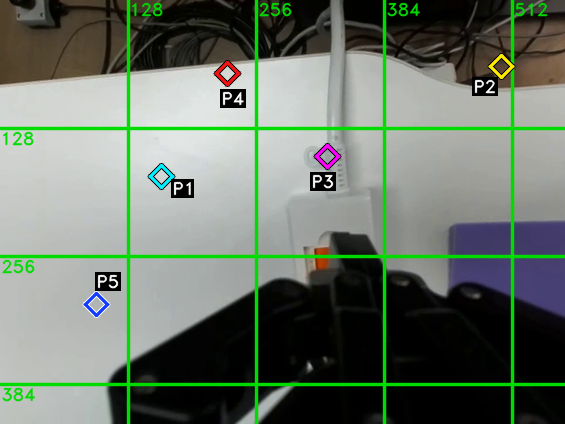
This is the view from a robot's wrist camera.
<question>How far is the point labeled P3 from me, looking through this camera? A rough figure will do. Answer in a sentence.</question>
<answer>I'd estimate 252 mm.</answer>
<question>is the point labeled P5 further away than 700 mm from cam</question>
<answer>no</answer>
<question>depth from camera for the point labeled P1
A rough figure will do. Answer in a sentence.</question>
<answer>Its depth is about 289 mm.</answer>
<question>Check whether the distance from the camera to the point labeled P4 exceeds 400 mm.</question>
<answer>no</answer>
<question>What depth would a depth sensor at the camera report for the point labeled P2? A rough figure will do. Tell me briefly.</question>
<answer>Somewhere near 949 mm.</answer>
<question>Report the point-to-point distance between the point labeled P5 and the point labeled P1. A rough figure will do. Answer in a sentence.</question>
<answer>My estimate is 108 mm.</answer>
